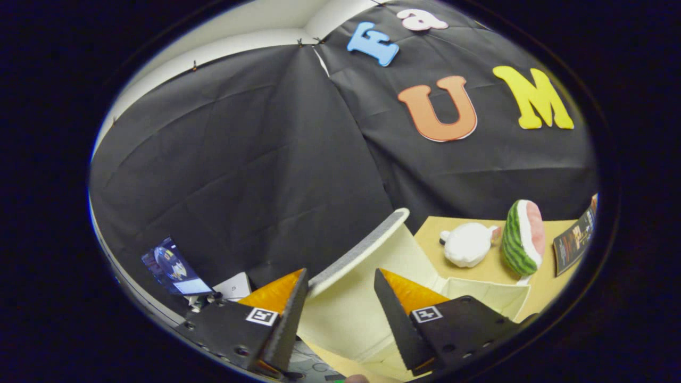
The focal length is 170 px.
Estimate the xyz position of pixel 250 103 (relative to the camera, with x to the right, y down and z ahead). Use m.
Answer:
(-0.454, -0.497, 0.610)

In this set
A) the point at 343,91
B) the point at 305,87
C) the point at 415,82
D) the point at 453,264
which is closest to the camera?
the point at 453,264

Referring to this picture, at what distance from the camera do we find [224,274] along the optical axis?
632 millimetres

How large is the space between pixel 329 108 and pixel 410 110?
0.418 meters

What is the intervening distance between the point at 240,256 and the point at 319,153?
0.705 meters

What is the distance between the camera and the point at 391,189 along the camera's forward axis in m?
0.945

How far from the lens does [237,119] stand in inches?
23.55

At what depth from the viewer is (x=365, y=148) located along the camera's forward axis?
0.892m

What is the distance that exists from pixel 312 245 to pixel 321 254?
0.254 feet

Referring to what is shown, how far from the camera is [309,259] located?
2.668ft

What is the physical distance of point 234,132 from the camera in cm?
60.5

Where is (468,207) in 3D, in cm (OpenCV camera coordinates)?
(57.0, 7.2, 63.9)

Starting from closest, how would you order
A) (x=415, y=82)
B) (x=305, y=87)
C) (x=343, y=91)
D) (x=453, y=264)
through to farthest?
(x=453, y=264)
(x=415, y=82)
(x=305, y=87)
(x=343, y=91)

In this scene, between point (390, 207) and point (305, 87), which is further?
point (390, 207)

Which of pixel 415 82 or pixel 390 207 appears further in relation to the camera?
pixel 390 207

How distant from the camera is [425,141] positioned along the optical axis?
2.223ft

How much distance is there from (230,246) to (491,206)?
121.8 centimetres

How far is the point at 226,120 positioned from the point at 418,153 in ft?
3.020

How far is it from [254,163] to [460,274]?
0.918 m

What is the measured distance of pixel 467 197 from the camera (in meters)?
0.626

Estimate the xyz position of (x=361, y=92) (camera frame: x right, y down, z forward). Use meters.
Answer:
(0.087, -0.633, 0.775)

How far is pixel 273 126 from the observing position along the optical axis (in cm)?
68.7
